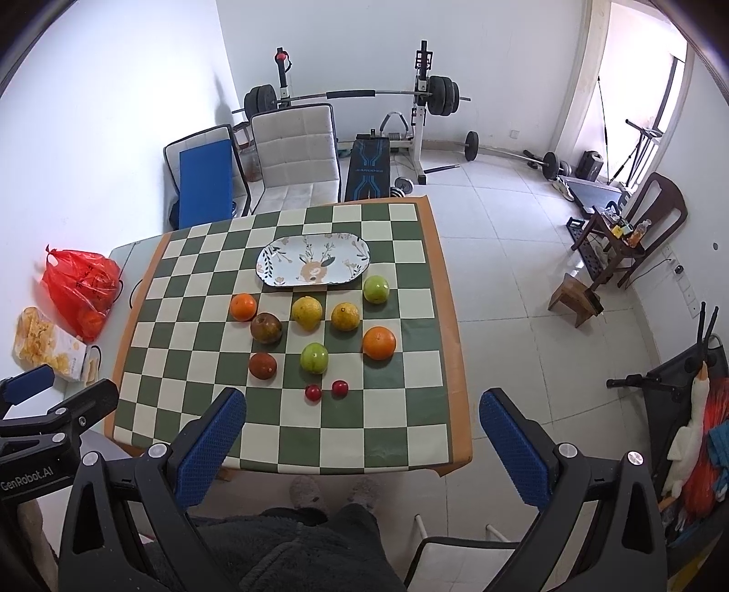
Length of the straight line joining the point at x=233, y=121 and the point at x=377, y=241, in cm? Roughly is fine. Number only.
198

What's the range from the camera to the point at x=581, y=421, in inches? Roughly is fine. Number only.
41

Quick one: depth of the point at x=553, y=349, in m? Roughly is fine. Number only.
1.26

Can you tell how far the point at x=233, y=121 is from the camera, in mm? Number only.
1698

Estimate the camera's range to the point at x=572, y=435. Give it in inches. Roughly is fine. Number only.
40

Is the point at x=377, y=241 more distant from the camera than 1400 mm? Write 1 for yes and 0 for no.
0

